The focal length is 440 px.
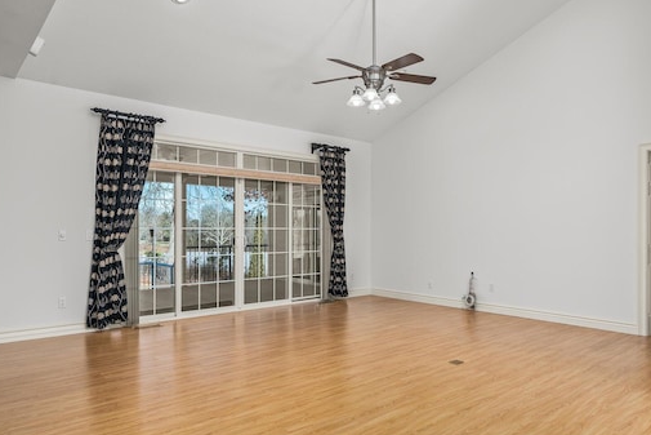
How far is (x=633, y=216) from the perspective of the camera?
5.08 m

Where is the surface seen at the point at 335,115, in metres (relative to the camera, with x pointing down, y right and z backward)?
(-1.67, 0.17, -7.19)

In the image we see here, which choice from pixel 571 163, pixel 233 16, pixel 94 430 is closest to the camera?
pixel 94 430

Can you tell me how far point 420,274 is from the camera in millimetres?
7447

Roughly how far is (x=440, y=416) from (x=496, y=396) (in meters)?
0.61

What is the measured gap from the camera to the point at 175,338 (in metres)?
5.07

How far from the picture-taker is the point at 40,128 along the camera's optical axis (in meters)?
5.12

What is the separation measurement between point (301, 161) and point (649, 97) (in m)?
4.86

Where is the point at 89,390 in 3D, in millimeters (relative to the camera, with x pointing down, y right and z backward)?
(1354, -1847, -3463)

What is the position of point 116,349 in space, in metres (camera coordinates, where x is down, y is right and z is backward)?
(1.38, -2.19, -4.64)

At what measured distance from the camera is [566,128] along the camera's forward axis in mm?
5696

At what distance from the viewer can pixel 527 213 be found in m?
6.05

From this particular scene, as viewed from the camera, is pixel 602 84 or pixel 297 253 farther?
pixel 297 253

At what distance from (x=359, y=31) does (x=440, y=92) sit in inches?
91.6

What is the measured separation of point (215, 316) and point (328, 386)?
3235 millimetres

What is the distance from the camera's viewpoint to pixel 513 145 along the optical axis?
20.5 ft

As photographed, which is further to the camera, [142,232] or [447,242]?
[447,242]

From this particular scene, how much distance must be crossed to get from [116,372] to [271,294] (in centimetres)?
337

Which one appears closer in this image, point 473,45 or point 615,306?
point 615,306

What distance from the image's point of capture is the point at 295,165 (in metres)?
7.40

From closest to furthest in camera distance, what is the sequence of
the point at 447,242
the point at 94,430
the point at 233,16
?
the point at 94,430, the point at 233,16, the point at 447,242

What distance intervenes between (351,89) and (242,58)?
1769mm

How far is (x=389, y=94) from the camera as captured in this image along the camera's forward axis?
4.08 meters
